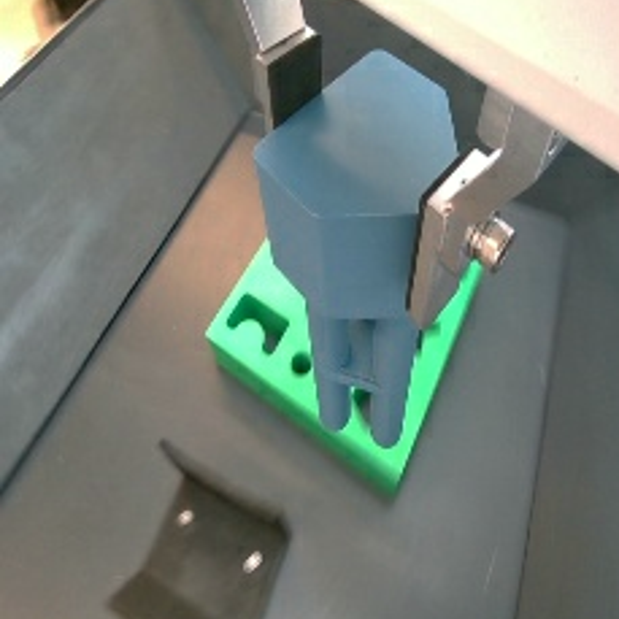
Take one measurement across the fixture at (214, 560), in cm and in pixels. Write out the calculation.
Real size ≈ 11.8 cm
Opposite edges: (156, 541), (274, 580)
Apparent size = √((274 − 156)² + (580 − 541)²) = 124 px
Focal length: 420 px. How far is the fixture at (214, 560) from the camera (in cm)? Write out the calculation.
Depth = focal length × real size / apparent size = 420 × 11.8 / 124 = 40.0 cm
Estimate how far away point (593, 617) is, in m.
0.324
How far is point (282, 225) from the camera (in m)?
0.147
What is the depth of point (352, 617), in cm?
37.7
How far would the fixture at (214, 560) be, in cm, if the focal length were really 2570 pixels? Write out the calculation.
Depth = focal length × real size / apparent size = 2570 × 11.8 / 124 = 244.6 cm
